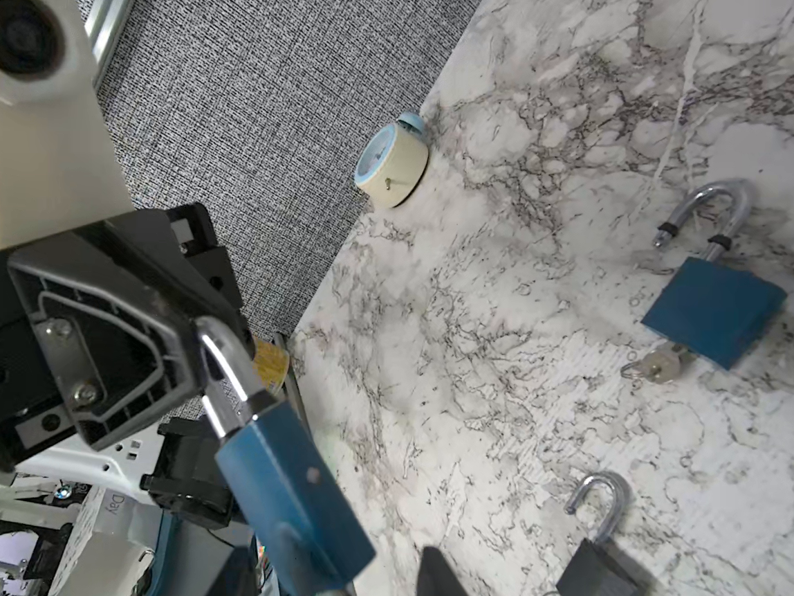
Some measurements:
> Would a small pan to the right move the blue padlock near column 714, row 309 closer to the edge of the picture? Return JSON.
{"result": "no"}
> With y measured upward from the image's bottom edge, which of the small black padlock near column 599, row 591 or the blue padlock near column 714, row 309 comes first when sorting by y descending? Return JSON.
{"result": "the blue padlock"}
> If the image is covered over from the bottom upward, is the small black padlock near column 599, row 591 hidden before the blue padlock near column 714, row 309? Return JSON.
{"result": "yes"}
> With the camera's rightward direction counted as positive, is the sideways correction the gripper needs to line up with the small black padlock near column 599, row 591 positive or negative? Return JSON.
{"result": "positive"}
